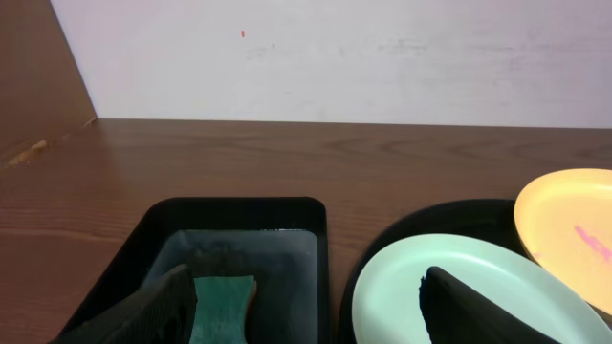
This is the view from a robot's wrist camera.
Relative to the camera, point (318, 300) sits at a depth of 11 inches.
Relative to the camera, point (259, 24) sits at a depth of 20 inches.
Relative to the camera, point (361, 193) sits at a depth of 16 inches.
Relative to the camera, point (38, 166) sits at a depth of 20 inches.
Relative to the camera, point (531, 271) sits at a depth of 11 inches.
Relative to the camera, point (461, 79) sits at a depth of 21 inches.
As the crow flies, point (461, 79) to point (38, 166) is 29 inches.
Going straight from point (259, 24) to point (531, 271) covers 20 inches.
